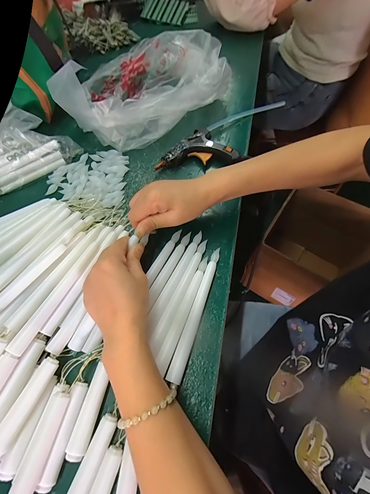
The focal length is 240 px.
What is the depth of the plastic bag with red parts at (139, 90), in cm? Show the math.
Opposite edges: (63, 110), (226, 59)
True size: about 32.6 cm
Size in the image = sqrt((226 - 63)^2 + (110 - 59)^2) = 171 px
Distance = focal length * true size / size in the image = 240 * 32.6 / 171 = 45.8 cm
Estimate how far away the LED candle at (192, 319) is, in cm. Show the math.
Opposite edges: (216, 249), (171, 384)
True size: about 17.6 cm
Size in the image = sqrt((216 - 171)^2 + (384 - 249)^2) = 142 px
Distance = focal length * true size / size in the image = 240 * 17.6 / 142 = 29.7 cm
